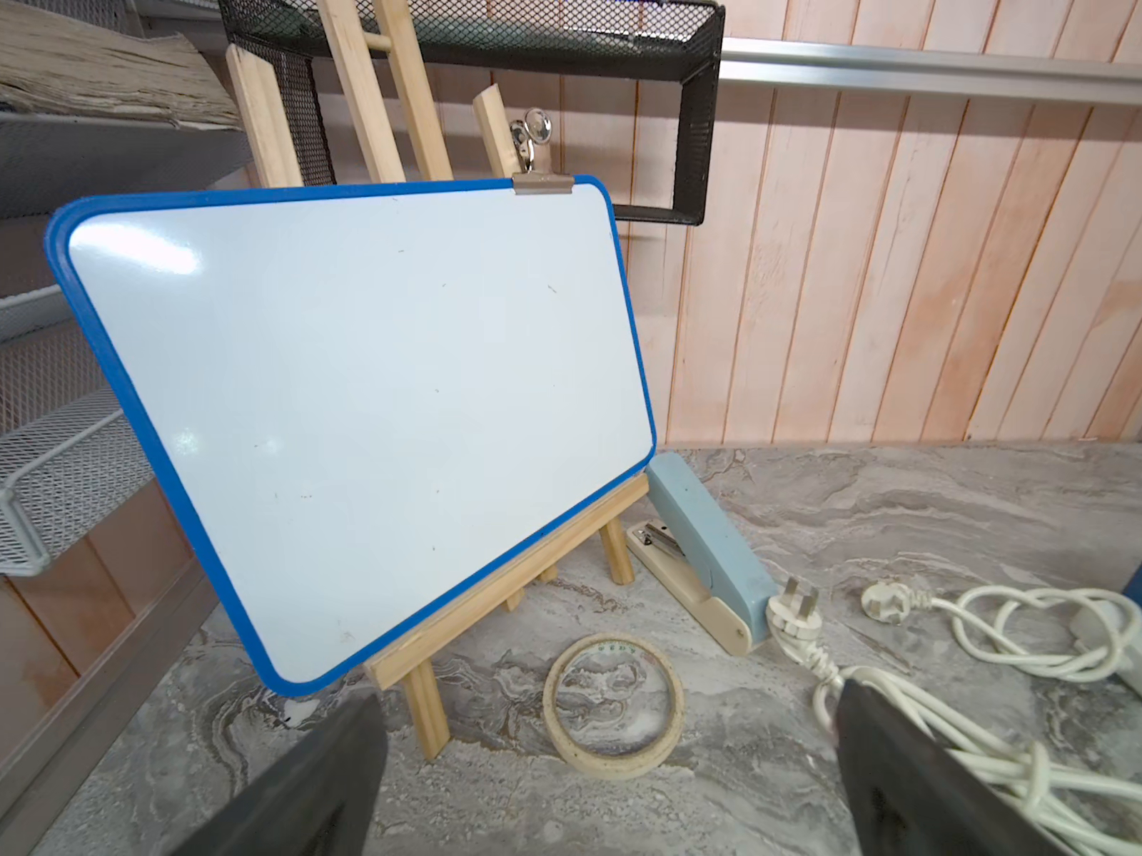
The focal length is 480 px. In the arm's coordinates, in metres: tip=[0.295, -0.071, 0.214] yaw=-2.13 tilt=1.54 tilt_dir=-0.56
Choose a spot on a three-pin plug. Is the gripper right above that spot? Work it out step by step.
Three-pin plug: pixel (796, 606)
Going straight down, the gripper lands: below the image
Error right in the image: about 0.130 m
Error up in the image: about 0.175 m
Image right, in the arm's axes = (cos(yaw), sin(yaw)) = (cos(-2.13), sin(-2.13)) = (-0.531, -0.848)
Image up, in the arm's axes = (-sin(yaw), cos(yaw)) = (0.848, -0.531)
Move = error right * image right + error up * image up = 0.130 * (-0.531, -0.848) + 0.175 * (0.848, -0.531) = (0.079, -0.203) m
Target = tip + move = (0.295, -0.071) + (0.079, -0.203) = (0.374, -0.274) m
Length of the move = sqrt(0.079^2 + (-0.203)^2) = 0.218 m
Lined up (within 0.02 m)? 0.218 >= 0.02, so no
